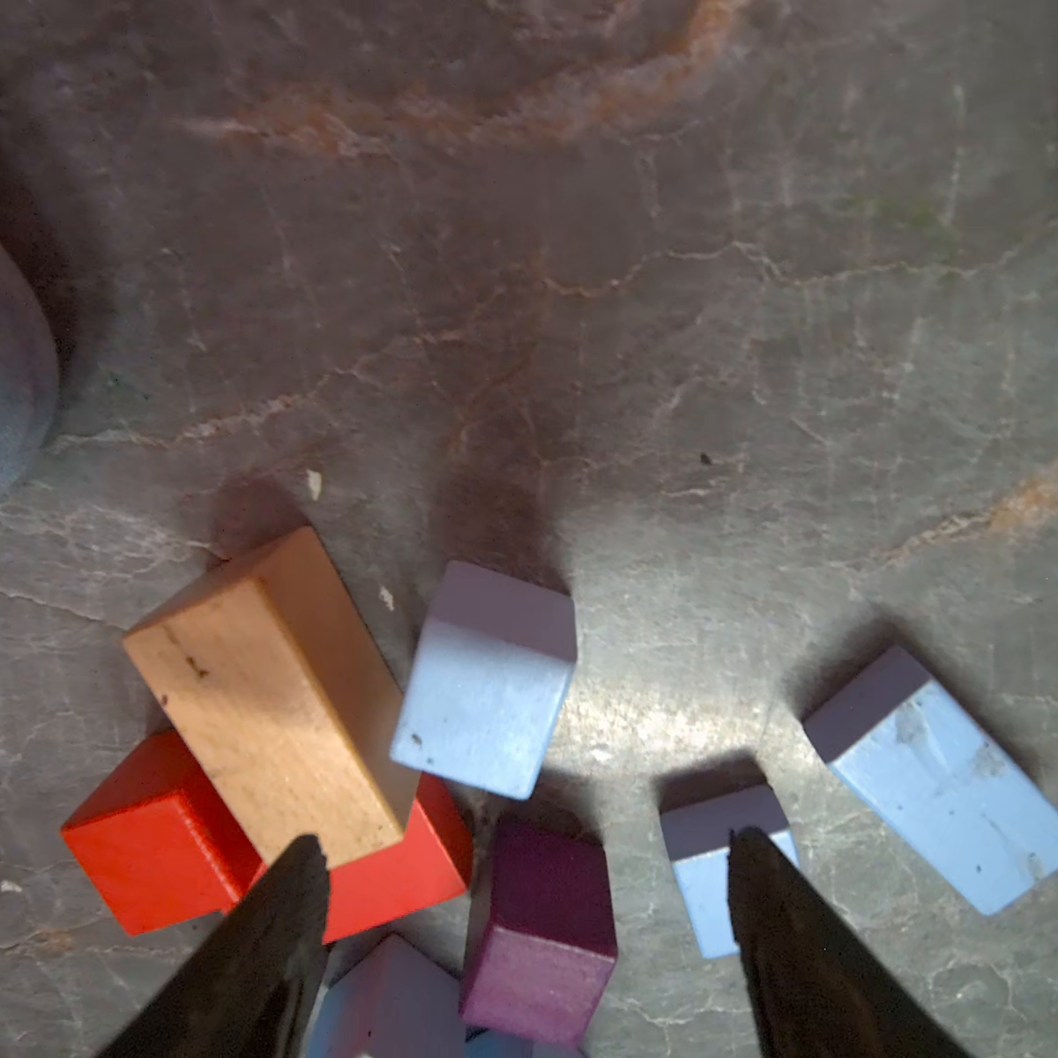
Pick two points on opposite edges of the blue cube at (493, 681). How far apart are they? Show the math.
Actual size ~ 2.9 cm
Edges: (414, 657), (563, 704)
Size in the image = sqrt((563 - 414)**2 + (704 - 657)**2) = 156 px
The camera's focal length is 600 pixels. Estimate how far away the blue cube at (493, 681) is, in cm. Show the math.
Distance from the camera = focal length * actual size / size in the image = 600 * 2.9 / 156 = 11.2 cm
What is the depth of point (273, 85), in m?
0.11
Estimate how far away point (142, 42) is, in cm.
10.8
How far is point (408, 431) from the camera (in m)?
0.13
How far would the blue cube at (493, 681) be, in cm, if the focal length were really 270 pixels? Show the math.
Distance from the camera = focal length * actual size / size in the image = 270 * 2.9 / 156 = 5.0 cm
